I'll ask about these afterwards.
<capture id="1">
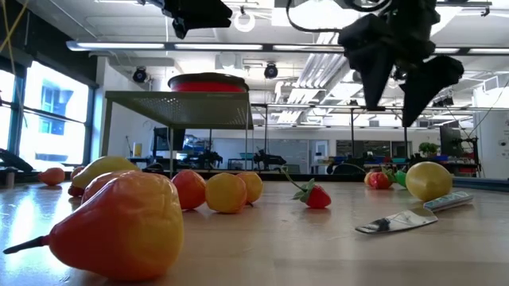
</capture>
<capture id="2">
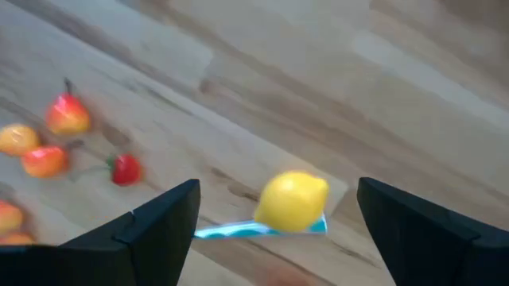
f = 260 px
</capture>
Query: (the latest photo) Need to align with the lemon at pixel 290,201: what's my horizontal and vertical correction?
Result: 0.011 m right / 0.047 m down
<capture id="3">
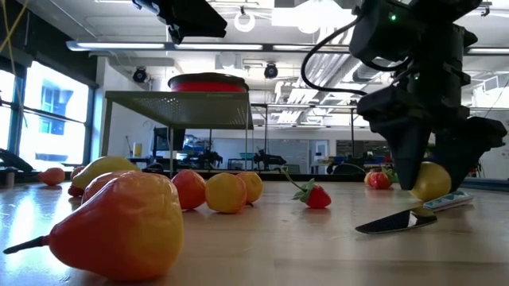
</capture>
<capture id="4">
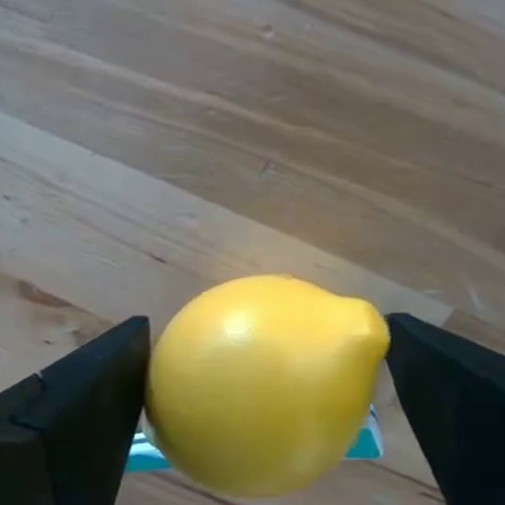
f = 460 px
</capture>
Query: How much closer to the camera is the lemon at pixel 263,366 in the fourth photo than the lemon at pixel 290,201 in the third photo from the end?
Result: 0.103 m
